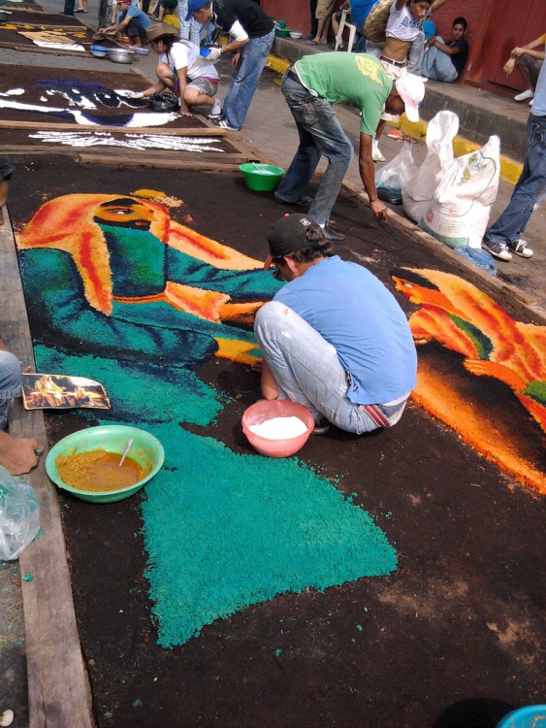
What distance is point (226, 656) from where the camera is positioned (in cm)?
218

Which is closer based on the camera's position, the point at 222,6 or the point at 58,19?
the point at 222,6

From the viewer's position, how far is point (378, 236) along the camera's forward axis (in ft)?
19.1

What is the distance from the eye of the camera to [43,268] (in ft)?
14.3

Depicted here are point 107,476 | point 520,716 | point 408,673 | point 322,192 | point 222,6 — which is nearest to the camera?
point 520,716

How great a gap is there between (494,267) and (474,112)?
15.8ft

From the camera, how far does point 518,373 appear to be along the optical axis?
4.08 metres

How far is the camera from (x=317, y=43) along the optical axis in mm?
14039

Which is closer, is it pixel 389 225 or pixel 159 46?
pixel 389 225

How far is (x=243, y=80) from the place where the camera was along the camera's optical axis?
8.10 m

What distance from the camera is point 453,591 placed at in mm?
2559

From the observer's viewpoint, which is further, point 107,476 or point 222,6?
point 222,6

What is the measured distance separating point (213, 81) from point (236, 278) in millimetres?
5202

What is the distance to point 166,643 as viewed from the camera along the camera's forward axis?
2176 millimetres

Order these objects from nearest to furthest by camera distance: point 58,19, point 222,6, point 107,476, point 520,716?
point 520,716
point 107,476
point 222,6
point 58,19

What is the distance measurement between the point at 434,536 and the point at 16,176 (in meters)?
4.84

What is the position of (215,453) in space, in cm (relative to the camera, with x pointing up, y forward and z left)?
(-43, 303, 28)

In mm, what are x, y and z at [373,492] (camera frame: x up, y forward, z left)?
(-611, 2982, -479)

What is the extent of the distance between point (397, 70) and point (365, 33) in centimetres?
274

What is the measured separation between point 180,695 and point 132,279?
2994 millimetres

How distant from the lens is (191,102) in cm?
852

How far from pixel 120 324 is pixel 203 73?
6003 mm

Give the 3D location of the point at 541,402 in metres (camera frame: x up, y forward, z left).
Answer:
(-0.23, 3.84, -1.64)
